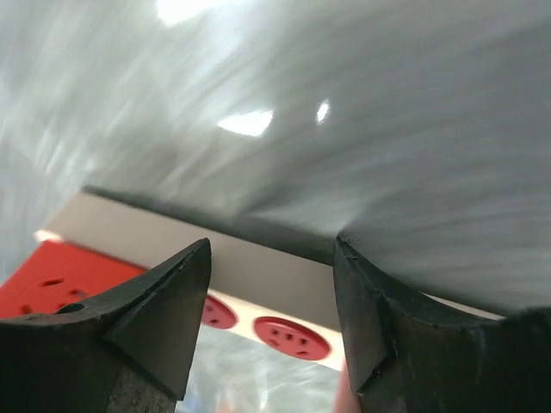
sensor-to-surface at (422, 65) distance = 9.2cm
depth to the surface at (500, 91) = 8.9cm
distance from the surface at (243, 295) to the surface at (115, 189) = 9.3cm
